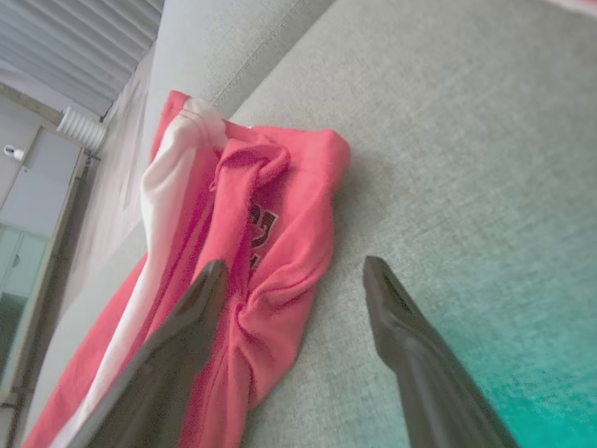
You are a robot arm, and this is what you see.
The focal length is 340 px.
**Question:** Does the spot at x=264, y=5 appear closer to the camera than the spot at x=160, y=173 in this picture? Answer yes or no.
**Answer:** no

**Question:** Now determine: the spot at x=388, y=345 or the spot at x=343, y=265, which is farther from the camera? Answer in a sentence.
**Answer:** It's the spot at x=343, y=265.

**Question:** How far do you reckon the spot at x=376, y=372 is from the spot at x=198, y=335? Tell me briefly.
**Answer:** Around 5.3 centimeters.

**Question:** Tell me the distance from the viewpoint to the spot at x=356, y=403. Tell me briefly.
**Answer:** About 9.9 centimeters from the camera.

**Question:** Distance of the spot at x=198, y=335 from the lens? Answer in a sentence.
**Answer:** I'd say 8.2 centimeters.

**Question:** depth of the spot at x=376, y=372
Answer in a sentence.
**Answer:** I'd say 9.8 centimeters.

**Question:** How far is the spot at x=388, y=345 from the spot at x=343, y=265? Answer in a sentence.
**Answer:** That's roughly 4.4 centimeters.

